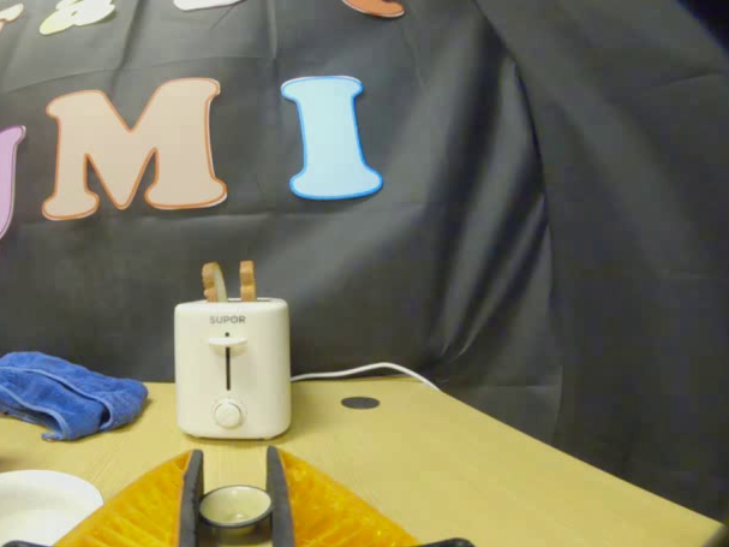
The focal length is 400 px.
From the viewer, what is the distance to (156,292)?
654 mm

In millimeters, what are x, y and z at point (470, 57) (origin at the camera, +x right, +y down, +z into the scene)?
(316, -598, 806)

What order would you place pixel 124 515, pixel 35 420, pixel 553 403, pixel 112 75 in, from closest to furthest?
1. pixel 124 515
2. pixel 35 420
3. pixel 112 75
4. pixel 553 403

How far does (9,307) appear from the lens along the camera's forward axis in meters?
0.559

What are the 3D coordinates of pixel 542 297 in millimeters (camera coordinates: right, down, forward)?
(426, 54, 840)

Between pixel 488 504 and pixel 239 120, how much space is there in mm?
794

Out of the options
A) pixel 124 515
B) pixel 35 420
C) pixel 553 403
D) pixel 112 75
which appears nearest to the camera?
pixel 124 515

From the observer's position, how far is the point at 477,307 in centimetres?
80.3

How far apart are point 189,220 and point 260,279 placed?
19.1cm

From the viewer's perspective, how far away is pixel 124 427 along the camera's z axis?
370 mm

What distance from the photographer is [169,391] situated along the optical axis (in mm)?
565

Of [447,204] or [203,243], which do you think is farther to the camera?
[447,204]

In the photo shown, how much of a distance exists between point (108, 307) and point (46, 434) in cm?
40.4

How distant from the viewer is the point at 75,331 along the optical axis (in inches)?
23.90

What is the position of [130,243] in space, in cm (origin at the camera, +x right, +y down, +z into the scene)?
(-44.7, -7.3, 63.8)

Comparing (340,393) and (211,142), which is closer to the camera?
(340,393)

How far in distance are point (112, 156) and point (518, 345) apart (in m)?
0.984

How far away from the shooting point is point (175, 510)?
0.080m

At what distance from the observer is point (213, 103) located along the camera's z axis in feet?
2.220

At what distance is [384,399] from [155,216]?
56.6cm

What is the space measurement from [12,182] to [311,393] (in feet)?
2.695

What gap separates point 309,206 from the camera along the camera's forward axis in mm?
731

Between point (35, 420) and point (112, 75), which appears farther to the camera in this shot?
point (112, 75)
